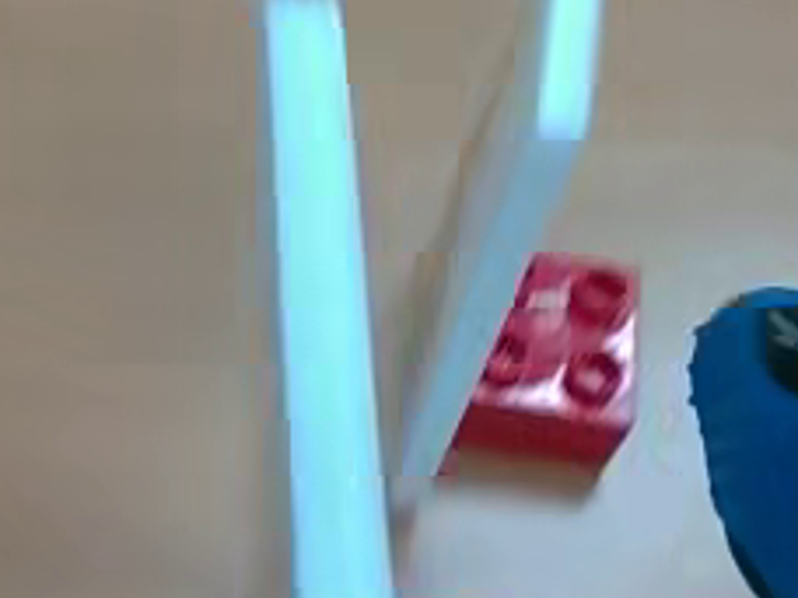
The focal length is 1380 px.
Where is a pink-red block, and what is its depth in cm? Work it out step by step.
Position in the image: (551, 396)
Edges: (539, 461), (569, 256)
Size in the image = √((569 − 539)² + (461 − 256)²) = 207 px
True size ≈ 3.9 cm
Depth = focal length × true size / size in the image = 1380 × 3.9 / 207 = 26.0 cm
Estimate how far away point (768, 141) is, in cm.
29.3
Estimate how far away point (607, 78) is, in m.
0.299
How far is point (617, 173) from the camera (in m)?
0.286
